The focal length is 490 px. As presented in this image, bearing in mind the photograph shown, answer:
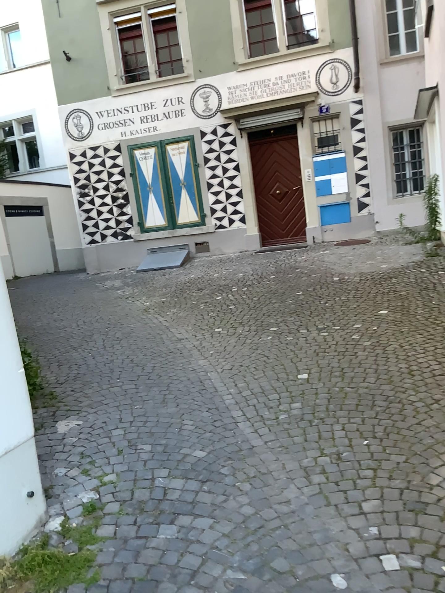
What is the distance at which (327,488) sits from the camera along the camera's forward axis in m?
2.24

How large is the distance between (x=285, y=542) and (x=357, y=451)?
0.74 m

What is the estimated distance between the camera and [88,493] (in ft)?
7.60

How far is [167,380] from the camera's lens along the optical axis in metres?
3.82

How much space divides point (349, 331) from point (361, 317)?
0.35 meters

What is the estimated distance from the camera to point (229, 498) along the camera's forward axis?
7.35 ft

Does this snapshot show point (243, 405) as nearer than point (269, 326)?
Yes

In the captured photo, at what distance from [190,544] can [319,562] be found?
502 millimetres

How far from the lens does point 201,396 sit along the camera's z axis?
136 inches

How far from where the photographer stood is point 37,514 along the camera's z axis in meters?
2.03

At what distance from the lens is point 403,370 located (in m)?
3.33

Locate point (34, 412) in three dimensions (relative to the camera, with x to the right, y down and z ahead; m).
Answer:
(-1.24, 0.81, 3.28)

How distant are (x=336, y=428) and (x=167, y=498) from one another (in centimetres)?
103

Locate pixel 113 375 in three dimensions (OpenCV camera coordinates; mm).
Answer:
(-873, 690, 3990)

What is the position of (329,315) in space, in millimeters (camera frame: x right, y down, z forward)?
(1043, 243, 4777)

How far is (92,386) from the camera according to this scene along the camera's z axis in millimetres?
3748

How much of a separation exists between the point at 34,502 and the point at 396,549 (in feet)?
4.69

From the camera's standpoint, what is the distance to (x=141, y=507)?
219 cm

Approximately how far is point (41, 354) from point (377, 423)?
3.28 meters
